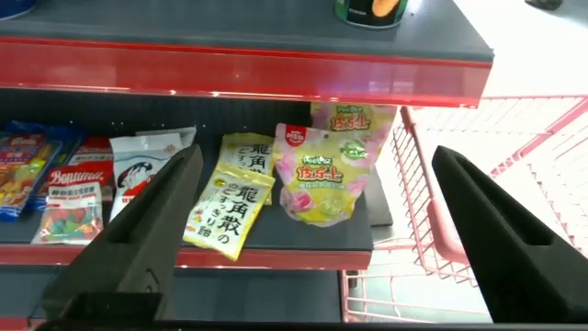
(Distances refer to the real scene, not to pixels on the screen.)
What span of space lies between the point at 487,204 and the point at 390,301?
0.952 meters

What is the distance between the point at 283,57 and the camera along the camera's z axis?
257mm

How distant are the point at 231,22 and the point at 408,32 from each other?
162 millimetres

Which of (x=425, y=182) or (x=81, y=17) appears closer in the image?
(x=81, y=17)

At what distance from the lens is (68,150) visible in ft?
2.249

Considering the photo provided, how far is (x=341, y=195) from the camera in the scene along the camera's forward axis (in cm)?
56.9

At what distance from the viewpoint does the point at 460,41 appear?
0.904 ft

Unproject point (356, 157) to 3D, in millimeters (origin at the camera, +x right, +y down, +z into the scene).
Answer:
(103, -17, 506)

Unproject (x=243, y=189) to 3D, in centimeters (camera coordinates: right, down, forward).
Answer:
(-10.8, 4.6, 63.4)

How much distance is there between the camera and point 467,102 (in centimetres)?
28.5

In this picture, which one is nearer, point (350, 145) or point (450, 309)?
point (350, 145)

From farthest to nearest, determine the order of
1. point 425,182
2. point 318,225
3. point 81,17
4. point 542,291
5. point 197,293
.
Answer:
point 197,293, point 318,225, point 425,182, point 81,17, point 542,291

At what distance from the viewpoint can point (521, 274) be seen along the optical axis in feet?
0.253

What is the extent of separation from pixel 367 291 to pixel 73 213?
79.7 cm

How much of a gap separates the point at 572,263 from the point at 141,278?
0.106 meters

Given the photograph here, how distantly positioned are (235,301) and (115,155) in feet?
1.656

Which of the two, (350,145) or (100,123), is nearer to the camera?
(350,145)

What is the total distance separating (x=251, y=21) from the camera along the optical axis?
27.3 cm

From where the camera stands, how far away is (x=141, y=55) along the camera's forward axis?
0.252 metres

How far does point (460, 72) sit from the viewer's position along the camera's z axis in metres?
0.269

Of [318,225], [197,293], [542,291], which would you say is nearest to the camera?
[542,291]

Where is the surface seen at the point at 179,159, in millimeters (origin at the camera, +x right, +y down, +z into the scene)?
(-42, -3, 110)

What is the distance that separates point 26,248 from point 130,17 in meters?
0.547
